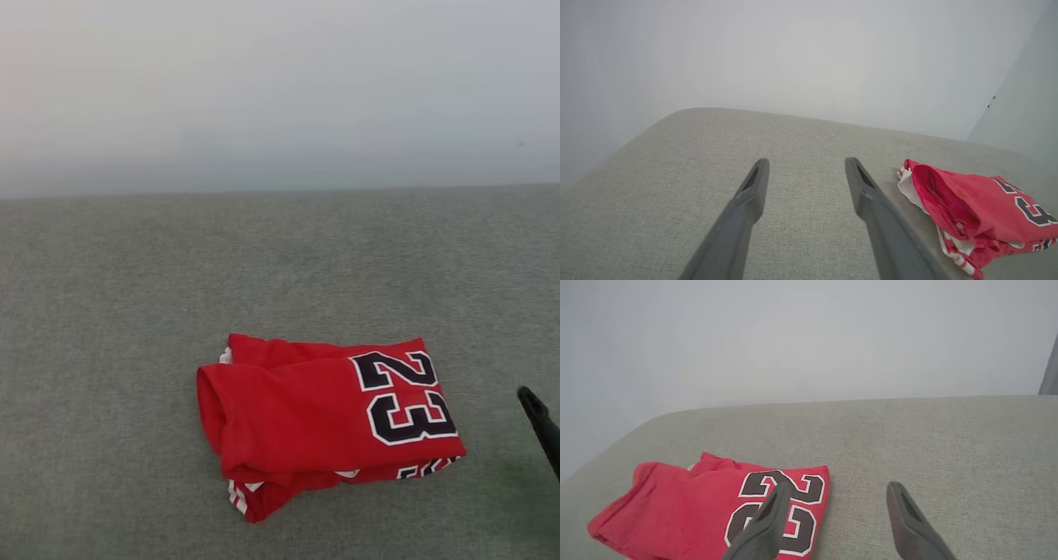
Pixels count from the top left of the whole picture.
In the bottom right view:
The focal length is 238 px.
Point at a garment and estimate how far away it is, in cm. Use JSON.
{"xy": [708, 521], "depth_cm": 22.5}
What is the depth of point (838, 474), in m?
0.296
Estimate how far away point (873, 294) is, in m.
0.480
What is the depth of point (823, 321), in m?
0.532
